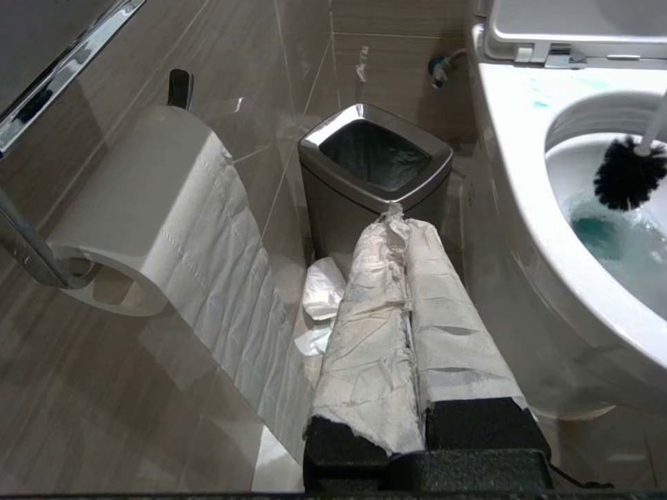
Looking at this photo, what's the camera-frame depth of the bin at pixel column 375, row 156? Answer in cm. Approx. 81.2 cm
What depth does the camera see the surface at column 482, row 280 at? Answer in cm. Approx. 83.4 cm
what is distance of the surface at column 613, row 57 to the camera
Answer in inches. Approx. 23.6 in
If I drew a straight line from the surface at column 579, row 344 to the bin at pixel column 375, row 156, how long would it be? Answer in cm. Approx. 49.3 cm
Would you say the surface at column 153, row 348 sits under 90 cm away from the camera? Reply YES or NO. YES
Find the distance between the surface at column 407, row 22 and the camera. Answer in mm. Approx. 968 mm
